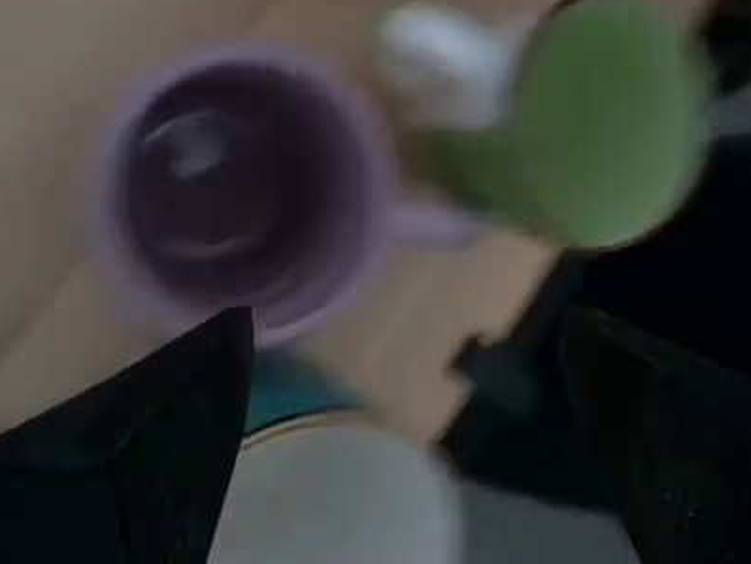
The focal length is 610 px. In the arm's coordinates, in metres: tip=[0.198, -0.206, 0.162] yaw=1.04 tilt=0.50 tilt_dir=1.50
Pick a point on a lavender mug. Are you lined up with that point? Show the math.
Lavender mug: at (253, 214)
Going straight down, the gripper lands at: (282, 265)
Gap right in the picture: about -0.005 m
Gap up in the picture: about 0.014 m
Picture right, in the arm's axes = (cos(yaw), sin(yaw)) = (cos(1.04), sin(1.04)) = (0.506, 0.862)
Picture up, in the arm's axes = (-sin(yaw), cos(yaw)) = (-0.862, 0.506)
Move = gap right * picture right + gap up * picture up = -0.005 * (0.506, 0.862) + 0.014 * (-0.862, 0.506) = (-0.015, 0.003) m
Target = tip + move = (0.198, -0.206) + (-0.015, 0.003) = (0.183, -0.203) m
Length of the move = sqrt((-0.015)^2 + 0.003^2) = 0.015 m
Lined up (within 0.02 m)? 0.015 < 0.02, so yes
